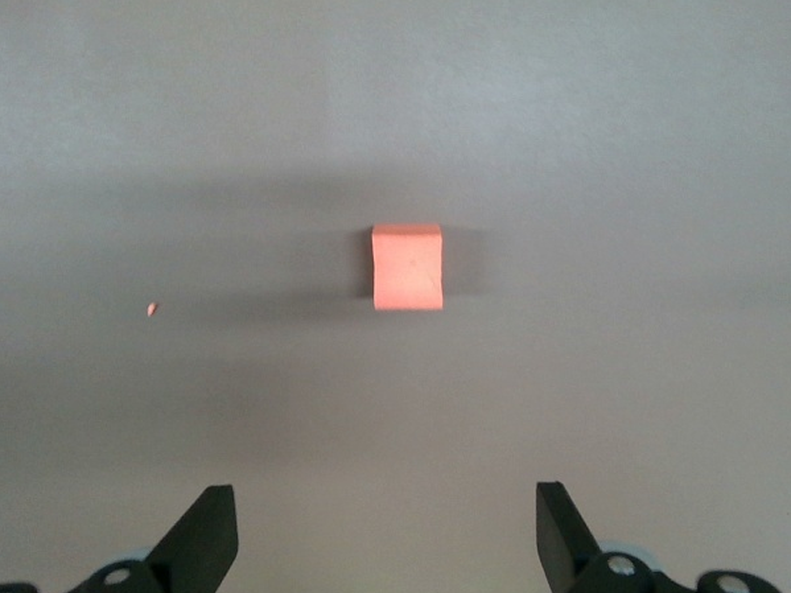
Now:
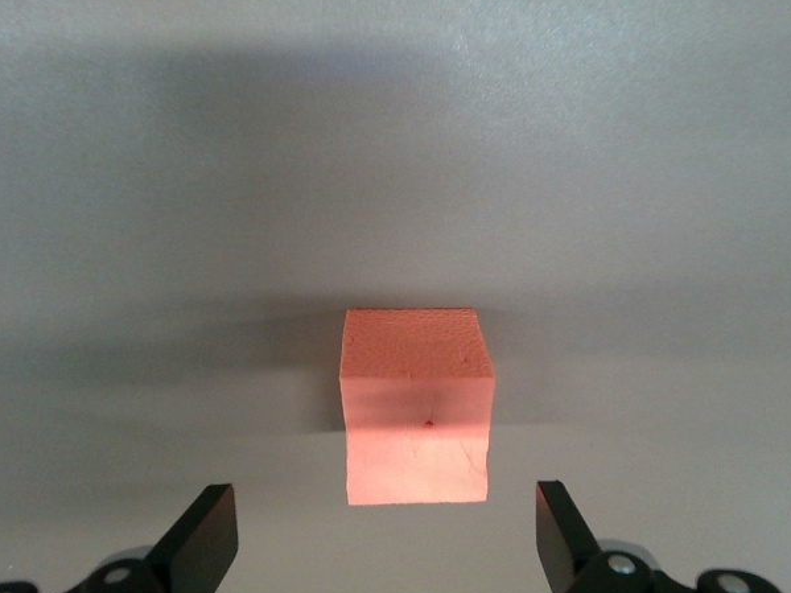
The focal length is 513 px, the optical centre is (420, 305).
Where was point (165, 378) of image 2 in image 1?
[285, 262]
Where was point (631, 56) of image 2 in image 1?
[512, 95]
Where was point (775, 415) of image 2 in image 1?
[619, 288]
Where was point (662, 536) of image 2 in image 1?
[566, 373]
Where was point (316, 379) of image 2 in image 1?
[363, 263]
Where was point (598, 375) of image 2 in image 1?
[514, 262]
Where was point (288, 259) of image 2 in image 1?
[352, 195]
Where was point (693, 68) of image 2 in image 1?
[542, 100]
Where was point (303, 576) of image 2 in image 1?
[351, 397]
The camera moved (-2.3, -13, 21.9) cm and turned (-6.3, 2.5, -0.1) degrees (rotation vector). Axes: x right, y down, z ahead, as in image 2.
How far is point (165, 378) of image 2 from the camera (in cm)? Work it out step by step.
In image 1: (285, 262)
Lens distortion: small
With the camera's turn undone = (285, 262) rotated by (6.3, -2.5, 0.1) degrees = (259, 203)
Disparity in y = 203 - 378 = -175 px
Pixels from centre = 203 - 305 = -102 px
Depth = (focal length × move down - pixels from centre × move ahead) / disparity = (513 × (-13) - (-102) × 21.9) / (-175) = (-6669 - (-2233.8)) / (-175) = -4435.2 / (-175) = 25.3 cm
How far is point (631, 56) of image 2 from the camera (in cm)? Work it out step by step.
In image 1: (512, 95)
Lens distortion: small
With the camera's turn undone = (512, 95) rotated by (6.3, -2.5, 0.1) degrees = (494, 28)
Disparity in x = 494 - 631 = -137 px
Pixels from centre = 494 - 420 = 74 px
Depth = (focal length × move right - pixels from centre × move ahead) / disparity = (513 × (-2.3) - 74 × 21.9) / (-137) = (-1179.9 - 1620.6) / (-137) = -2800.5 / (-137) = 20.4 cm
